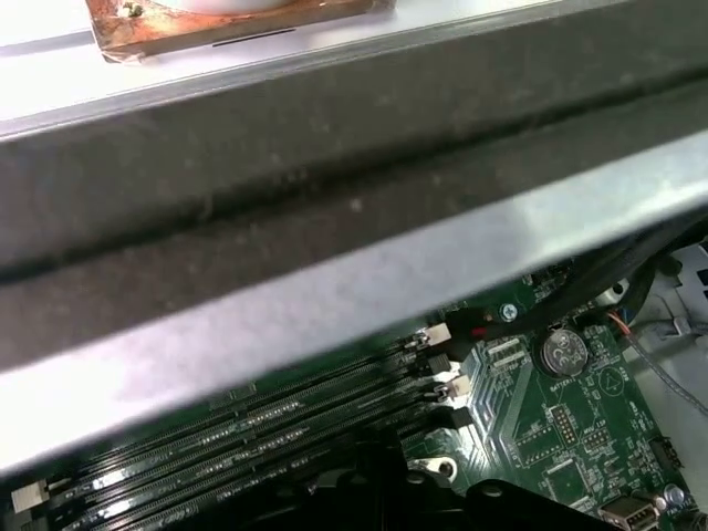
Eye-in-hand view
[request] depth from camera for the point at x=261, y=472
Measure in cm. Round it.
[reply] 16
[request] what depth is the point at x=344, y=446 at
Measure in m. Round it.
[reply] 0.17
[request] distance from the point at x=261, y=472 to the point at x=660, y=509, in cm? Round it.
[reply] 15
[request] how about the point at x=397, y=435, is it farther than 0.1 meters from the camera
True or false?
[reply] true
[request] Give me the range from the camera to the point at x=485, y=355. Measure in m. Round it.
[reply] 0.18
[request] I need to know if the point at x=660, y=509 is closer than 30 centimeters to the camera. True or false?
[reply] true
